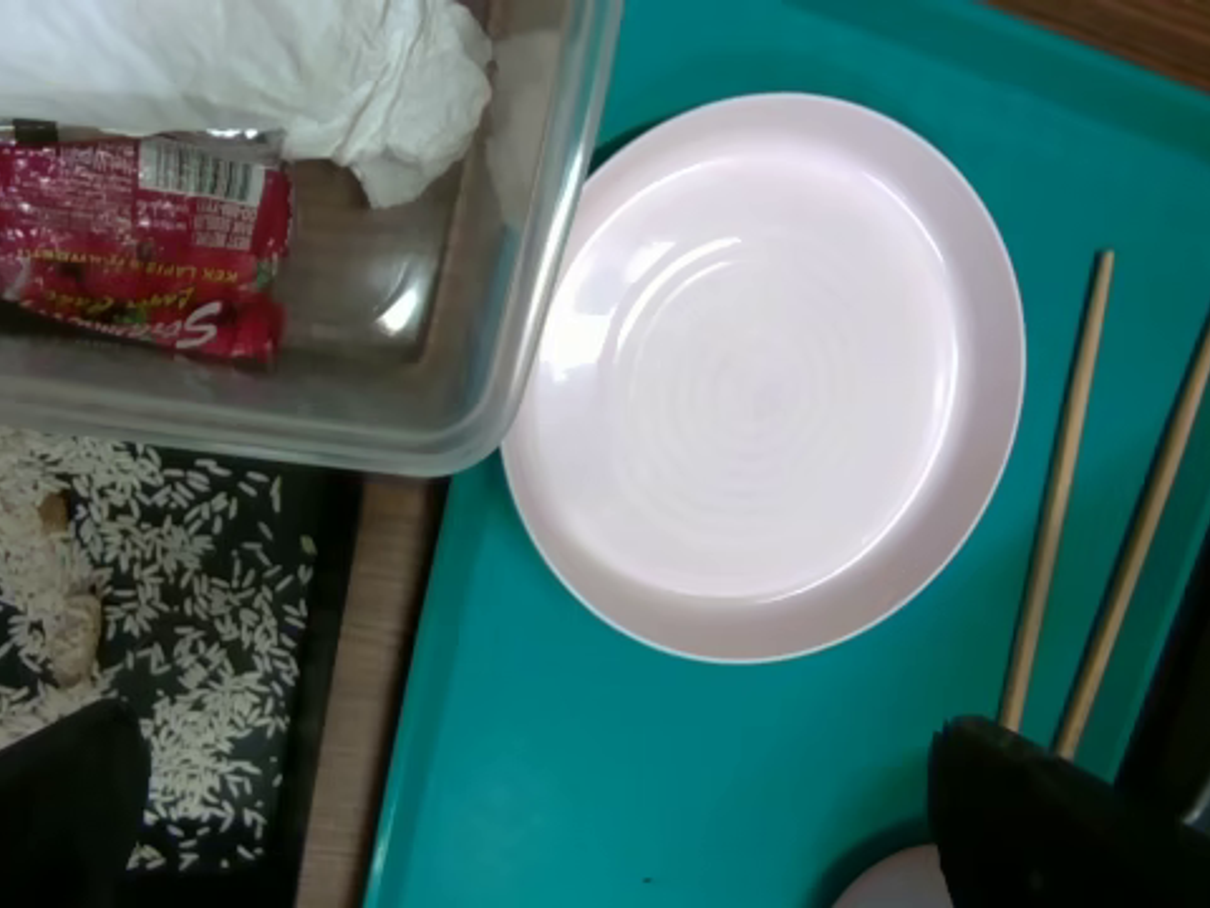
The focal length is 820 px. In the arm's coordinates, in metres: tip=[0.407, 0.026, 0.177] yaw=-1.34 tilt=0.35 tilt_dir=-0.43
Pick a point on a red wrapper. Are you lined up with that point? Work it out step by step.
Red wrapper: pixel (122, 230)
Spot straight below the gripper: (419, 464)
Error right in the picture ≈ -0.082 m
Error up in the picture ≈ 0.072 m
Picture right, in the arm's axes = (cos(yaw), sin(yaw)) = (cos(-1.34), sin(-1.34)) = (0.229, -0.973)
Picture up, in the arm's axes = (-sin(yaw), cos(yaw)) = (0.973, 0.229)
Move = error right · picture right + error up · picture up = -0.082 · (0.229, -0.973) + 0.072 · (0.973, 0.229) = (0.051, 0.096) m
Goal = tip + move = (0.407, 0.026) + (0.051, 0.096) = (0.458, 0.122) m
Length of the move = √(0.051² + 0.096²) = 0.109 m
Lined up (within 0.02 m)? 0.109 ≥ 0.02, so no
